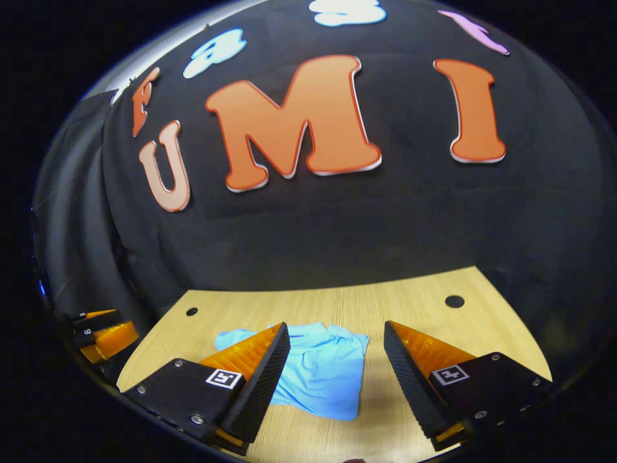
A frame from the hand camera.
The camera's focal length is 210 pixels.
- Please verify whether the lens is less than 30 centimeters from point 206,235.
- no
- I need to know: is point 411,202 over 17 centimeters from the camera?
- yes
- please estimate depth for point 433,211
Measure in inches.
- about 15.3 inches
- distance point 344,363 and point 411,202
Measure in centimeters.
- about 39.4 centimeters
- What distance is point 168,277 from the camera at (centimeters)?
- about 67.7 centimeters
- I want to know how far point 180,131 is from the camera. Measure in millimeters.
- about 408 millimeters
